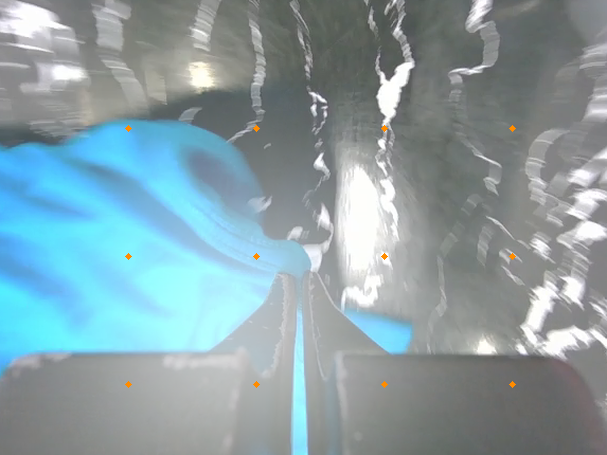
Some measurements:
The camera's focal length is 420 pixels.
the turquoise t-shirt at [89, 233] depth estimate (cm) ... 23
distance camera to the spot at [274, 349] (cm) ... 8
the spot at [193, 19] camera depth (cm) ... 21
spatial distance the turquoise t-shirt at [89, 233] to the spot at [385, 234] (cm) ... 17
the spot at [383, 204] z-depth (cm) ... 24
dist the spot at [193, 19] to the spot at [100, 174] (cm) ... 9
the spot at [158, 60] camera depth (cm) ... 22
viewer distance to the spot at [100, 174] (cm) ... 22
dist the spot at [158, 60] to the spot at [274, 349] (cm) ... 19
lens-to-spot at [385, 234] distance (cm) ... 25
